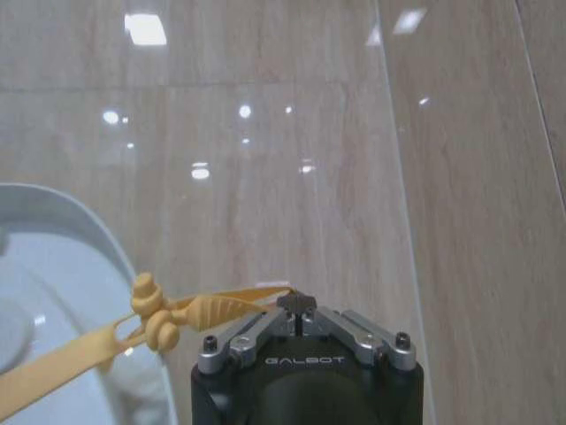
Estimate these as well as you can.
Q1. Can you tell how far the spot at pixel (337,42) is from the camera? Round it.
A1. It's roughly 29 in from the lens.

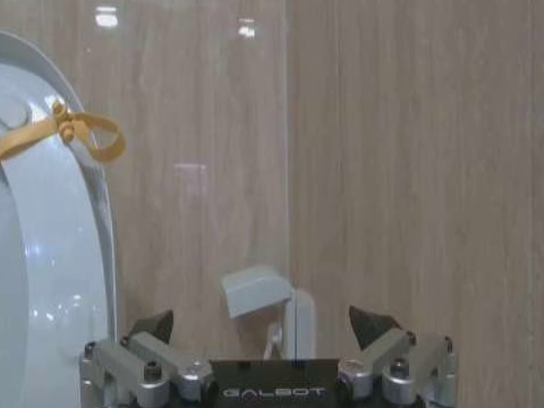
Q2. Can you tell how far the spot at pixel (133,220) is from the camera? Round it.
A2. It's roughly 27 in from the lens.

